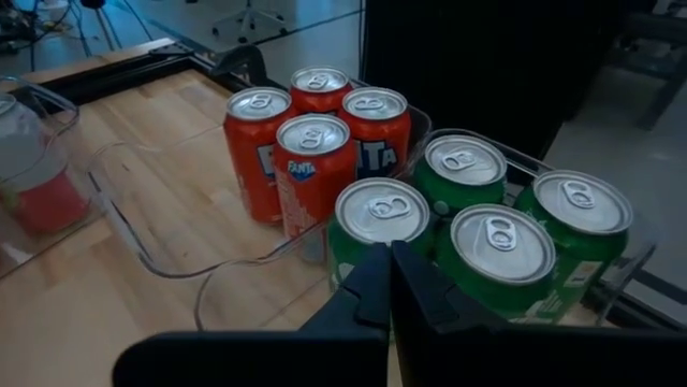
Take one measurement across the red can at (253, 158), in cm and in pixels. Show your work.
Actual size ≈ 12.1 cm
Edge pixels: (247, 210), (263, 87)
Size in pixels = √((263 − 247)² + (210 − 87)²) = 124 px
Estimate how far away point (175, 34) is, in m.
2.93
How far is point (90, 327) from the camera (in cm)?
28.2
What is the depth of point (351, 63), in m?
2.61
